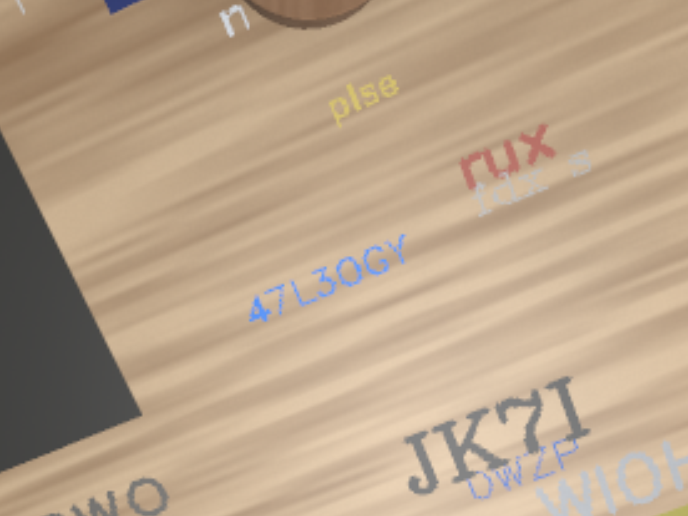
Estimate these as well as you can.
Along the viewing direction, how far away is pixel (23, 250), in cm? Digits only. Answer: 19.0
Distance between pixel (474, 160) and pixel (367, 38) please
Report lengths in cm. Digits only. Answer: 3.5
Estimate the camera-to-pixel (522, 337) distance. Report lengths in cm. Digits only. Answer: 20.0
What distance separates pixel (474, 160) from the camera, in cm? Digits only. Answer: 19.2
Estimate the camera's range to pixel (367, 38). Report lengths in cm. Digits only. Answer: 18.6
